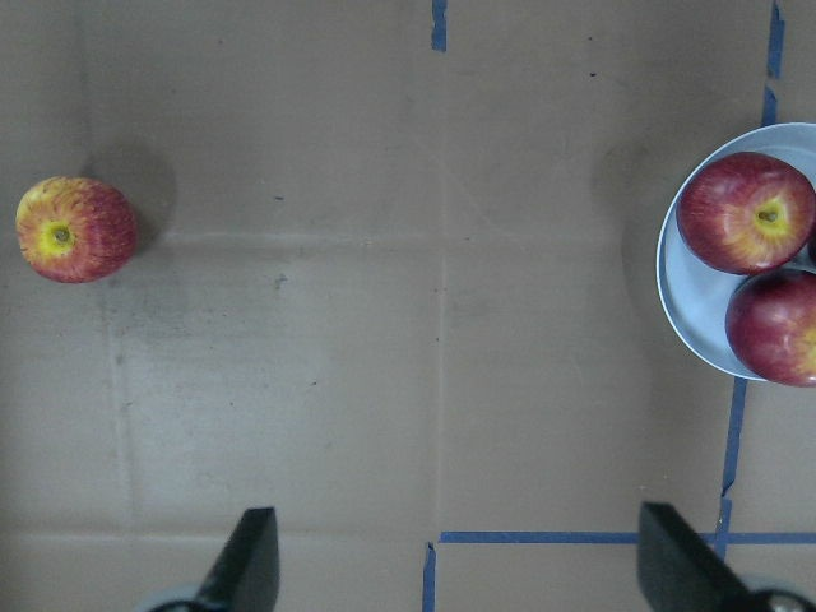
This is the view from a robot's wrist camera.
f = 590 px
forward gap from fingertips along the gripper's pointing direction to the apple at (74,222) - 0.222 meters
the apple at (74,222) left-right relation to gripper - left
